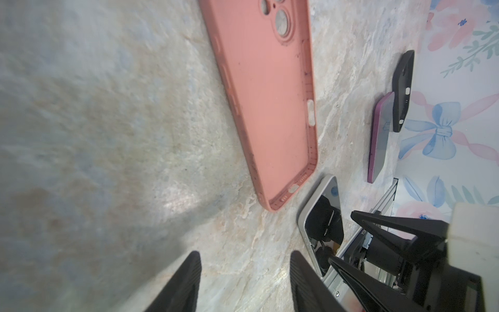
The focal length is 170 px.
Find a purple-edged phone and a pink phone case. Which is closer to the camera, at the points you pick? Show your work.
Purple-edged phone: pixel (383, 111), depth ≈ 28.0 cm
Pink phone case: pixel (264, 61), depth ≈ 11.4 cm
Compare the depths: 11.4 < 28.0
Closer: pink phone case
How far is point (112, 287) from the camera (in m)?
0.08
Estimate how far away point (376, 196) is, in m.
0.42
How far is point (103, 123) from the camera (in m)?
0.07
